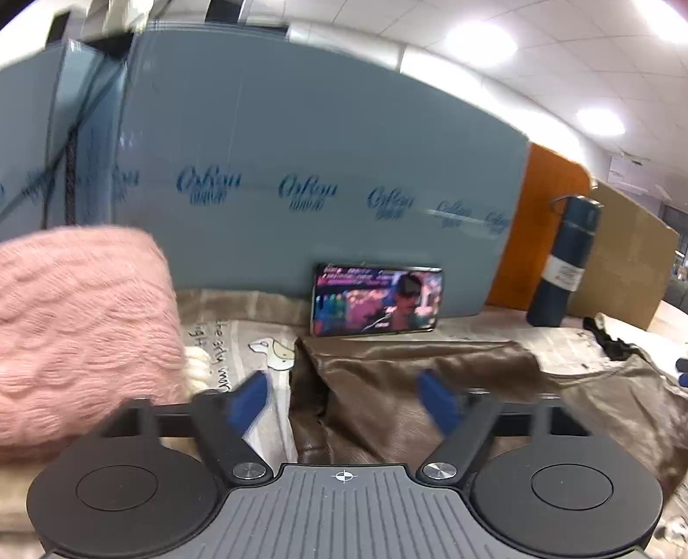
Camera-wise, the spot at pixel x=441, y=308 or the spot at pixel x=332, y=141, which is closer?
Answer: the spot at pixel x=332, y=141
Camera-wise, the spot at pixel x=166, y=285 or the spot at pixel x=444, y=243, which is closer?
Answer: the spot at pixel x=166, y=285
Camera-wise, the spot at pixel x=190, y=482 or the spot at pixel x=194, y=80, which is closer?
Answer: the spot at pixel x=190, y=482
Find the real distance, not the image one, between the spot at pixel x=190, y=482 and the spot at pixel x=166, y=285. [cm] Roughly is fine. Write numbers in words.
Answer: twelve centimetres
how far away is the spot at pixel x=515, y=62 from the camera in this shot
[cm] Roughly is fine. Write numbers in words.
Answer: two hundred sixty-three centimetres
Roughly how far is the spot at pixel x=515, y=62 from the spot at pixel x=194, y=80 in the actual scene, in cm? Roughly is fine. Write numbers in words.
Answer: three hundred eighty-six centimetres
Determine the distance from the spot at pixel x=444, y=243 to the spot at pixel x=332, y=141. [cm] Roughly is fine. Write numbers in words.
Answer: seventeen centimetres
